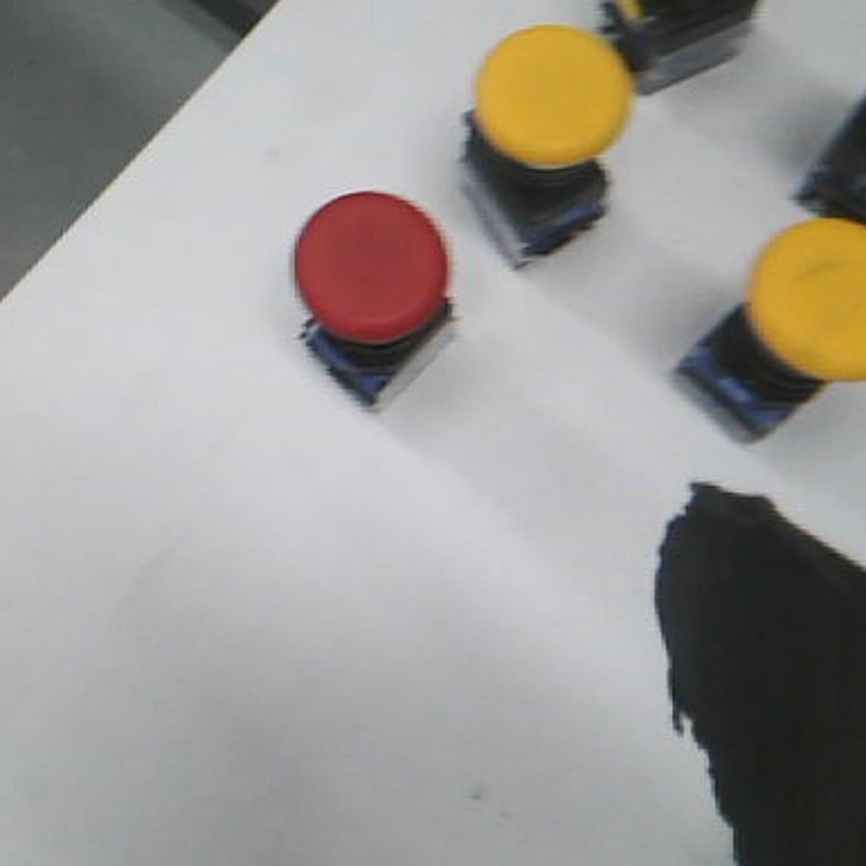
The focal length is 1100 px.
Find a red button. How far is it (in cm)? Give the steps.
Position in the image: (374, 266)
Endpoints: (295, 267), (448, 267)
Size in the image = 448 - 295 = 153 px
Physical size ≈ 3.6 cm
Depth = focal length * physical size / size in the image = 1100 * 3.6 / 153 = 25.9 cm
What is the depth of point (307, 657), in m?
0.307
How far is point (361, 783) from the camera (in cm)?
29.6
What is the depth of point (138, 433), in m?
0.331
